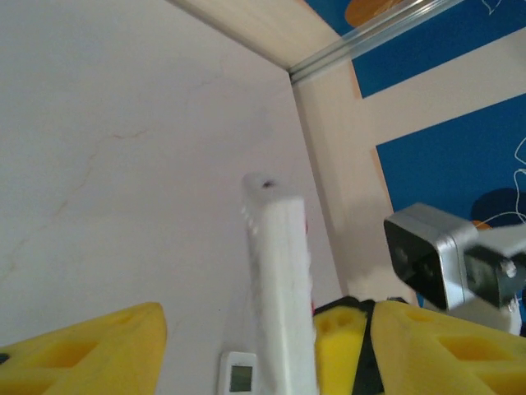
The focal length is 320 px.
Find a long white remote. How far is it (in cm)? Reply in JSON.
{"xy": [274, 210], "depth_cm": 10.5}
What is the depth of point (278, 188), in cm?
11.4
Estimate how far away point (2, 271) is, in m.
0.24
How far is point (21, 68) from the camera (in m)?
0.29
